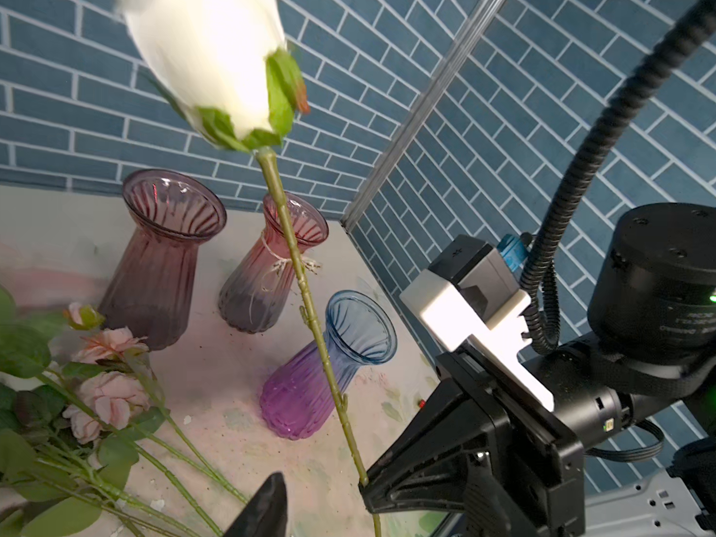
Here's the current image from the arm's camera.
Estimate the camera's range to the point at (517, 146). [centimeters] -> Maybe 70.9 cm.
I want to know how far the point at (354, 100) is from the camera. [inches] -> About 29.9 in from the camera.
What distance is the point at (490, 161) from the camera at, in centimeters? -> 75.1 cm from the camera.
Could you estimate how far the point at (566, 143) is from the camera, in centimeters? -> It's 64.3 cm away.
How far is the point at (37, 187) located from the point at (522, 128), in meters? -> roughly 0.885 m
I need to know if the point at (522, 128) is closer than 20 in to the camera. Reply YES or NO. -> NO.
